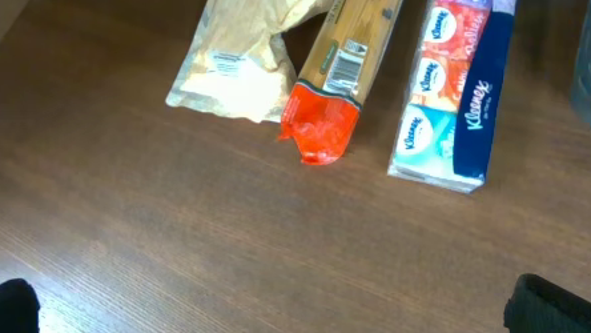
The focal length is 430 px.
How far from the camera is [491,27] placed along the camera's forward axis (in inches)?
14.70

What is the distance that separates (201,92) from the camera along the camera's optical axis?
0.447 meters

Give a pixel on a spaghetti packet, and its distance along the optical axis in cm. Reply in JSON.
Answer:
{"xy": [352, 36], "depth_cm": 40.1}

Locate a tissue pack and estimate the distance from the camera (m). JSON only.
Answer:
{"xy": [459, 49], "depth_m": 0.372}

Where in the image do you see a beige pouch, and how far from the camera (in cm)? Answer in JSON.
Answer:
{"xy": [245, 29], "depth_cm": 43.4}

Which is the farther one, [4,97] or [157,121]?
[4,97]

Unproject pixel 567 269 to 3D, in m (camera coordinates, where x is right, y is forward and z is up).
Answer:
(0.225, 0.360, -0.085)

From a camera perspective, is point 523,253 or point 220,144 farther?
point 220,144

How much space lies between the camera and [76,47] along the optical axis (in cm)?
50.3

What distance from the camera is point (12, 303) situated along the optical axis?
0.287 feet

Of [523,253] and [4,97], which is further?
[4,97]

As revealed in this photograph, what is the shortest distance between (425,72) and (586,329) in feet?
1.063

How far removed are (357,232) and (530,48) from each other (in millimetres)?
250

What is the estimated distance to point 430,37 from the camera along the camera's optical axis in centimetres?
38.0

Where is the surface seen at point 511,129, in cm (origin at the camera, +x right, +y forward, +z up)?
(20.1, 40.0, 3.4)

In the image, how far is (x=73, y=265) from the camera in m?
0.424

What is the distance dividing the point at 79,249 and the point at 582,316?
0.445 metres

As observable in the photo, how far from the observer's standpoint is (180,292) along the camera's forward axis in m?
0.401

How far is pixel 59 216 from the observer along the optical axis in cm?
44.2

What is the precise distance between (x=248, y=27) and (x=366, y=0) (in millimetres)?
120
